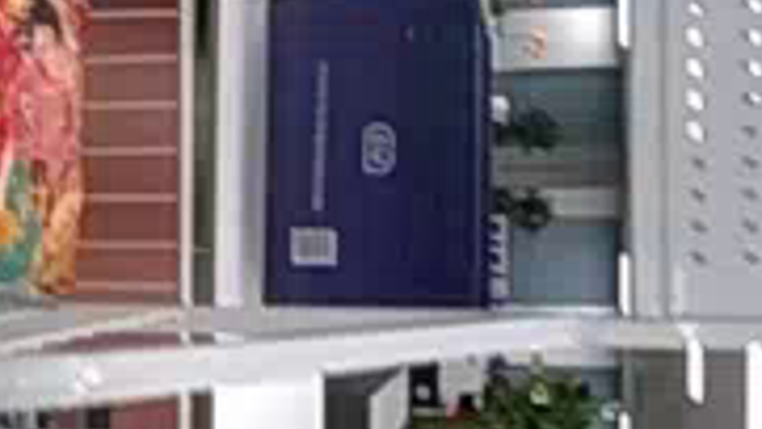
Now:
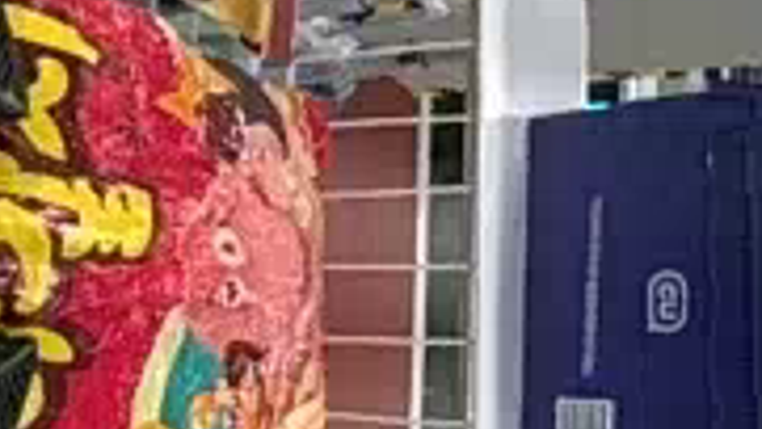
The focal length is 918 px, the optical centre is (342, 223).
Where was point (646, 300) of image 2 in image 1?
[361, 148]
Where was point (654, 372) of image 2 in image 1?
[369, 206]
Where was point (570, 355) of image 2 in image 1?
[302, 194]
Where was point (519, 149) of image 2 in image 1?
[260, 21]
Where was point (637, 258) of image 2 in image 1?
[354, 114]
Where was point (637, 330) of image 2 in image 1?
[355, 172]
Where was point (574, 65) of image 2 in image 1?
out of view
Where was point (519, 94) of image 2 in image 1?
out of view
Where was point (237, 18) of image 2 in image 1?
out of view
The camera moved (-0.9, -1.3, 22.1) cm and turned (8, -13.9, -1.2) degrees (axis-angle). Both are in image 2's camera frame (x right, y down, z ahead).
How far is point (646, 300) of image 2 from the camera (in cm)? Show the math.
Same point in image 1: (361, 148)
Lens distortion: small
Without the rotation = (361, 148) rotated by (-8, 13.9, 1.2) degrees = (590, 279)
Disparity in x = 590 - 646 = -56 px
Pixels from centre = 590 - 342 = 248 px
Depth = (focal length * move right - pixels from centre * move ahead) / disparity = (918 * (-0.9) - 248 * 22.1) / (-56) = (-826.2 - 5480.8) / (-56) = -6307 / (-56) = 112.6 cm
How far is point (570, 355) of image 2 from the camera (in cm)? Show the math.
Same point in image 1: (302, 194)
Lens distortion: small
Without the rotation = (302, 194) rotated by (-8, 13.9, 1.2) degrees = (527, 325)
Disparity in x = 527 - 570 = -43 px
Pixels from centre = 527 - 342 = 185 px
Depth = (focal length * move right - pixels from centre * move ahead) / disparity = (918 * (-0.9) - 185 * 22.1) / (-43) = (-826.2 - 4088.5) / (-43) = -4914.7 / (-43) = 114.3 cm
